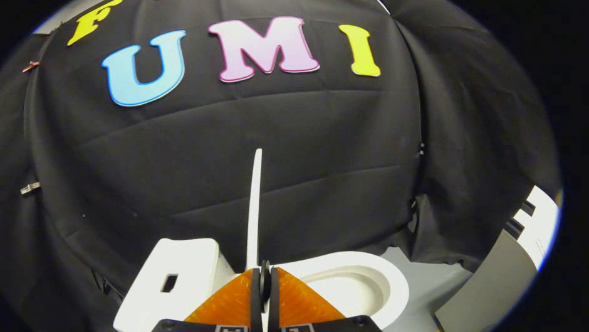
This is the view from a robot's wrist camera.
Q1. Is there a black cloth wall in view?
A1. yes

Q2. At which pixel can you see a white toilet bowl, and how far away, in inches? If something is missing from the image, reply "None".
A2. (360, 283), 21.7 inches

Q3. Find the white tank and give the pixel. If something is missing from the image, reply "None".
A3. (172, 293)

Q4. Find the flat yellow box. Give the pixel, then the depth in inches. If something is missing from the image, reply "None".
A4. None

